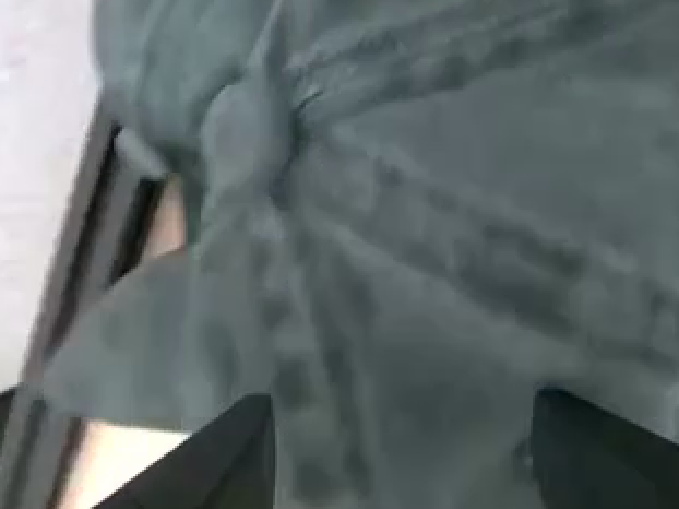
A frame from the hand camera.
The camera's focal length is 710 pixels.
Next, the distance between the surface at (x=612, y=405) and the surface at (x=274, y=337).
Answer:
Approximately 57 millimeters
Find the depth of the surface at (x=579, y=296).
Answer:
Approximately 108 millimeters
Estimate the distance from the camera to the surface at (x=612, y=405).
Answer:
Approximately 108 millimeters
Depth to the surface at (x=293, y=18), please.
Answer:
Approximately 114 millimeters
